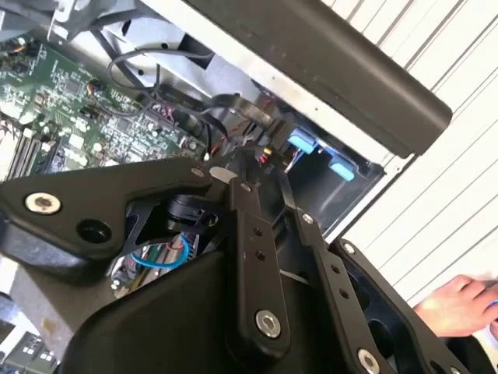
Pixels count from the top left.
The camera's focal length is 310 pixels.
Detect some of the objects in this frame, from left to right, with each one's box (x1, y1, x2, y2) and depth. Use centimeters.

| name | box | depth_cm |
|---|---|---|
| green circuit board | [0, 36, 205, 176] | 31.6 |
| black cable | [92, 65, 160, 118] | 31.4 |
| black cable | [107, 48, 213, 91] | 22.1 |
| blue cable | [131, 235, 190, 270] | 26.5 |
| black cable | [159, 83, 275, 129] | 14.7 |

